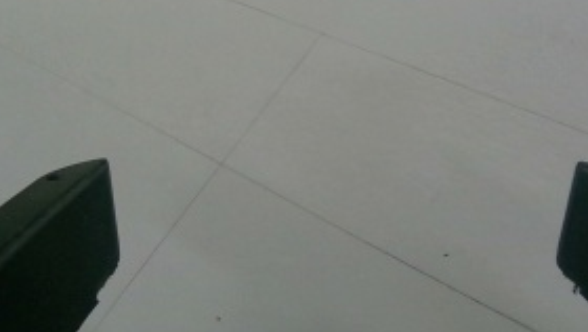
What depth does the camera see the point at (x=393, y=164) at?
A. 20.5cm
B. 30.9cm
A

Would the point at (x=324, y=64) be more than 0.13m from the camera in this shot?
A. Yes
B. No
A

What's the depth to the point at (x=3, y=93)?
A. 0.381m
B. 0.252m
B

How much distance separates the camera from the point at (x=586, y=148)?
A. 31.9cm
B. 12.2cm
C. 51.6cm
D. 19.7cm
D

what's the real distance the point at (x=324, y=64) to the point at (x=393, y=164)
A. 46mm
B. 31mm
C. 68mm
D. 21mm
C

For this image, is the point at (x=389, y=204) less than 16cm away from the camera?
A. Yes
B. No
B

